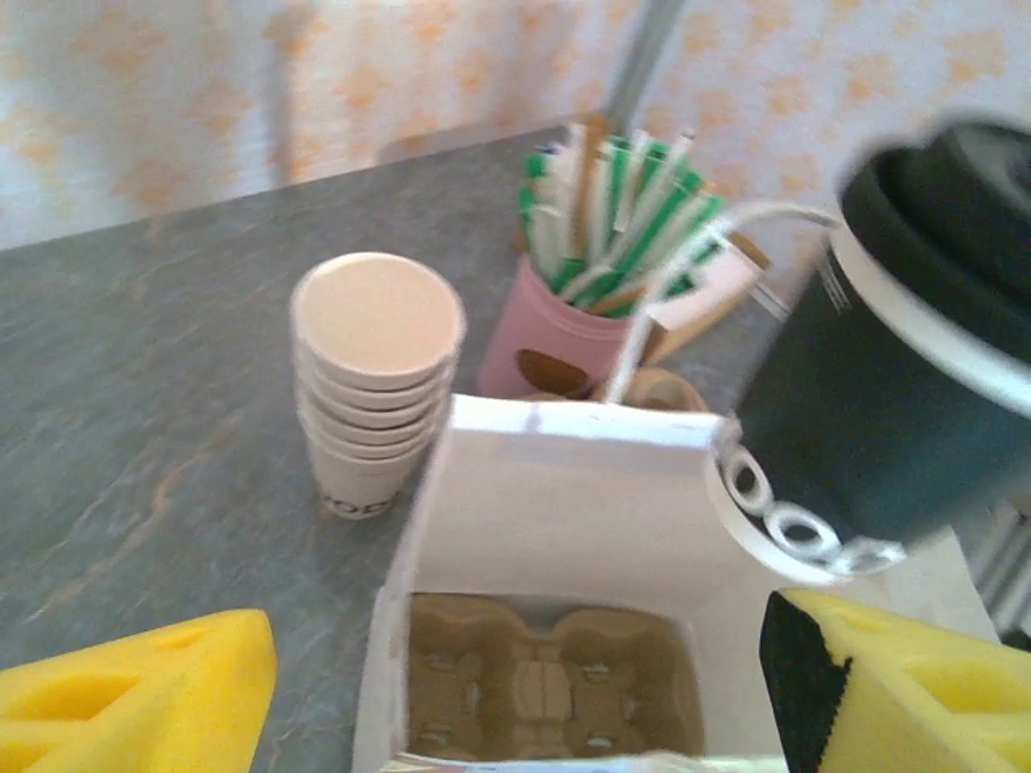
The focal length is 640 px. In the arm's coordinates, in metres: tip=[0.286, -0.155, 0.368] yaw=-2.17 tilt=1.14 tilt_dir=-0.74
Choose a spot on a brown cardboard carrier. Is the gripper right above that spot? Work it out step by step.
Brown cardboard carrier: at (548, 685)
Spot straight below the gripper: below the image
Error right in the image: about 0.112 m
Error up in the image: about 0.068 m
Image right, in the arm's axes = (cos(yaw), sin(yaw)) = (cos(-2.17), sin(-2.17)) = (-0.564, -0.826)
Image up, in the arm's axes = (-sin(yaw), cos(yaw)) = (0.826, -0.564)
Move = error right * image right + error up * image up = 0.112 * (-0.564, -0.826) + 0.068 * (0.826, -0.564) = (-0.007, -0.131) m
Target = tip + move = (0.286, -0.155) + (-0.007, -0.131) = (0.279, -0.286) m
Length of the move = sqrt((-0.007)^2 + (-0.131)^2) = 0.131 m
Lined up (within 0.02 m)? 0.131 >= 0.02, so no
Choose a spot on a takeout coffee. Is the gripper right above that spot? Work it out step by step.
Takeout coffee: at (902, 371)
Spot straight below the gripper: below the image
Error right in the image: about 0.089 m
Error up in the image: about 0.062 m
Image right, in the arm's axes = (cos(yaw), sin(yaw)) = (cos(-2.17), sin(-2.17)) = (-0.564, -0.826)
Image up, in the arm's axes = (-sin(yaw), cos(yaw)) = (0.826, -0.564)
Move = error right * image right + error up * image up = 0.089 * (-0.564, -0.826) + 0.062 * (0.826, -0.564) = (0.001, -0.108) m
Target = tip + move = (0.286, -0.155) + (0.001, -0.108) = (0.287, -0.263) m
Length of the move = sqrt(0.001^2 + (-0.108)^2) = 0.108 m
Lined up (within 0.02 m)? 0.108 >= 0.02, so no
